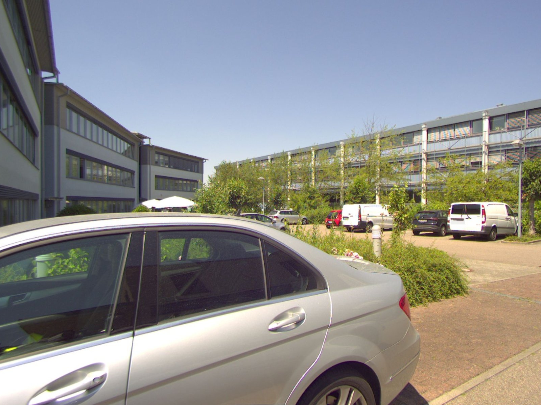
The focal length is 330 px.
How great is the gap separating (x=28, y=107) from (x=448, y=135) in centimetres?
3527

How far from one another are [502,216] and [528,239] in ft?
8.32

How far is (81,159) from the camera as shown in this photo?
26179mm

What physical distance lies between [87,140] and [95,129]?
2.44 meters

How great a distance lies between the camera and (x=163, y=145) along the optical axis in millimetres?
46823

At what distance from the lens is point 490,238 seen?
1638 centimetres

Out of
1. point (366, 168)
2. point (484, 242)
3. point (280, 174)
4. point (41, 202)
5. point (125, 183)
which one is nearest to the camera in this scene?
point (484, 242)

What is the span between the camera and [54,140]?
21573mm

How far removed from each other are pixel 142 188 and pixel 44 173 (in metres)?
23.3

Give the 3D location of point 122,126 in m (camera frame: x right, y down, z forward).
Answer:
(-15.15, -7.46, 33.83)

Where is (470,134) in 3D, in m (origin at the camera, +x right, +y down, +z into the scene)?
(19.39, -6.32, 32.72)

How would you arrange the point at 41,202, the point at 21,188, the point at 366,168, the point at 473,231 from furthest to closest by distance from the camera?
1. the point at 366,168
2. the point at 41,202
3. the point at 473,231
4. the point at 21,188

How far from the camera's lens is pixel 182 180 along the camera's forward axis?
53174 millimetres

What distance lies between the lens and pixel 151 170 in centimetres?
4534

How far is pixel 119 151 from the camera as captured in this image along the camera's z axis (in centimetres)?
3483

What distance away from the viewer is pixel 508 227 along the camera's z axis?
713 inches

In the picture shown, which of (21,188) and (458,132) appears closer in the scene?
(21,188)

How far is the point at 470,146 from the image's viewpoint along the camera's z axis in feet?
108

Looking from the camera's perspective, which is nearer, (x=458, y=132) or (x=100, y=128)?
(x=100, y=128)

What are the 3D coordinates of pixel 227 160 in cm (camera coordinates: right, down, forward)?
(-641, -593, 4921)

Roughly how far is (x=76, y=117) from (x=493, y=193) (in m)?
31.4

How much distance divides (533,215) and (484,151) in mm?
14293

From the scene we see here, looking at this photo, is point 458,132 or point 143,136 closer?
point 458,132
